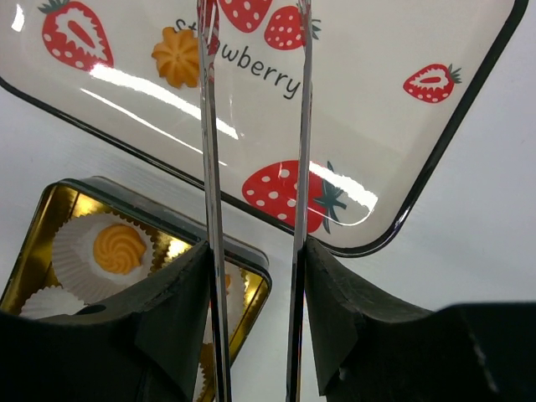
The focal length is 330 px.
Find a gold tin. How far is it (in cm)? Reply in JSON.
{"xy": [69, 198], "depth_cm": 23.3}
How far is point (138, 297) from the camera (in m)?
0.083
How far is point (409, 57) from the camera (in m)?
0.257
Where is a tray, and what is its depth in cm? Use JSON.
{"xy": [400, 67], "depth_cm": 25.8}
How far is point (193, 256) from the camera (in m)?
0.119
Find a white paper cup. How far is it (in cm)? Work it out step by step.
Pixel: (79, 272)
Edge pixels: (56, 275), (144, 231)
Span in the image = sqrt((144 - 56)^2 + (275 - 231)^2) = 98 px
Physical span ≈ 7.5 cm
Depth = focal length * physical span / span in the image = 330 * 7.5 / 98 = 25.3 cm
